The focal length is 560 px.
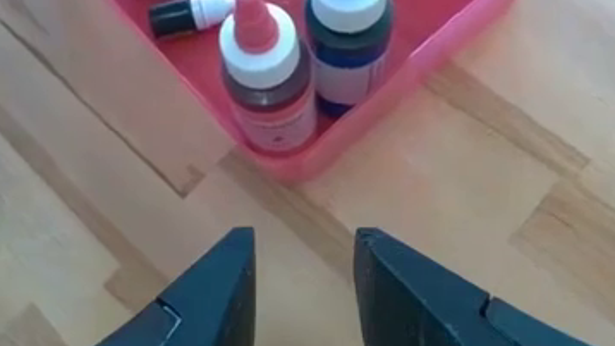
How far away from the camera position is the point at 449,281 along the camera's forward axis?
0.084 m

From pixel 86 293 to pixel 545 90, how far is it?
247 millimetres

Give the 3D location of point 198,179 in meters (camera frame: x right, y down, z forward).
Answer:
(-0.055, 0.003, 0.281)

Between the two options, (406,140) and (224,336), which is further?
(406,140)

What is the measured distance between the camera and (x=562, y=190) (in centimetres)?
27.1

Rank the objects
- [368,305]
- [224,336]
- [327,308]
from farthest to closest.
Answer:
[327,308], [368,305], [224,336]

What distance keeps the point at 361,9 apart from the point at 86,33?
18.5 centimetres

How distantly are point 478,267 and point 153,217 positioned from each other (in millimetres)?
156

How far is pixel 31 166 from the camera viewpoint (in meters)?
0.289

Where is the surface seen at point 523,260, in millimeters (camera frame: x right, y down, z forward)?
(97, 40, 263)

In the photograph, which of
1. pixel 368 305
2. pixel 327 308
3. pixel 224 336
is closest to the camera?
pixel 224 336

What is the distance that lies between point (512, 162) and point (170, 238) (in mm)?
169

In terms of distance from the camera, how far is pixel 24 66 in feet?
1.005

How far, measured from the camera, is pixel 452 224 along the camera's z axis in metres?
0.269

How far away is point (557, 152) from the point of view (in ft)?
0.907

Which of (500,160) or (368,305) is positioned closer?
(368,305)

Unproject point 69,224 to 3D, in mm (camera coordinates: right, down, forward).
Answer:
(-122, 26, 279)

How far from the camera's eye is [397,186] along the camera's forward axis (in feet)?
0.905

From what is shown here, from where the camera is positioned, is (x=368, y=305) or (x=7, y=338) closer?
(x=368, y=305)

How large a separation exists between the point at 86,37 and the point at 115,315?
15.6cm

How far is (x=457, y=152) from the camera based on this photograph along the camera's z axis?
27.9cm

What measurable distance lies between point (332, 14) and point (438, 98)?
0.352ft

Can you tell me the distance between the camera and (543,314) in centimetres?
25.5
